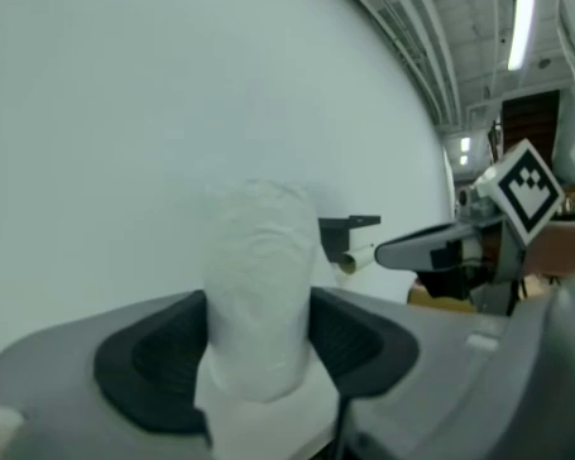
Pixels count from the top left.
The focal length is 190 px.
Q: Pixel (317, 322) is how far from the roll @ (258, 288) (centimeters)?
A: Estimated: 3 centimeters.
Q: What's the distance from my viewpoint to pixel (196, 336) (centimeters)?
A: I'd estimate 7 centimeters.
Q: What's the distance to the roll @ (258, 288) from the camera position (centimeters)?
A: 8 centimeters, roughly.
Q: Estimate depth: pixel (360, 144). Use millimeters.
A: The camera is 573 millimeters from pixel (360, 144).
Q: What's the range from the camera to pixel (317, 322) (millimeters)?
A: I'd say 87 millimeters.
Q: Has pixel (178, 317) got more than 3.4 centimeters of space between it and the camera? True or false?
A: True.
